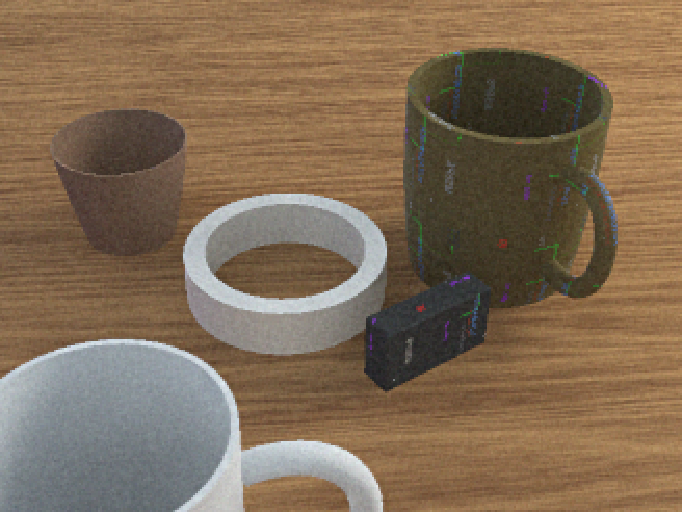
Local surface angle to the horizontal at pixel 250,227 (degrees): 90°
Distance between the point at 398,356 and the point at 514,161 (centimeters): 9.6 cm
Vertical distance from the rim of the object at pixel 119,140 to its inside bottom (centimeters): 4.8 cm
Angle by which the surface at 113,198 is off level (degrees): 81°
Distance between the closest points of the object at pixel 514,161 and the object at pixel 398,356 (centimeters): 1.2 cm
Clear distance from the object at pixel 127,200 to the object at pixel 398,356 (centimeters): 13.0 cm
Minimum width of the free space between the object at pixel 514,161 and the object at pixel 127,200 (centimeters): 10.8 cm
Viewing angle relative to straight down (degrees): 53°
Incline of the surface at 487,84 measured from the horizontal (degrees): 89°
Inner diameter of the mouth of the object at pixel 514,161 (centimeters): 8.5 cm
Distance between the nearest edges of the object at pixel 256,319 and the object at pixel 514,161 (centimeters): 1.4 cm
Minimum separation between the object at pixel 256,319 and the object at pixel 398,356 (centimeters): 2.2 cm
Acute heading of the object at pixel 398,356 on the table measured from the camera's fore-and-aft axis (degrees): 55°
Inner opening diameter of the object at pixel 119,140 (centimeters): 6.4 cm
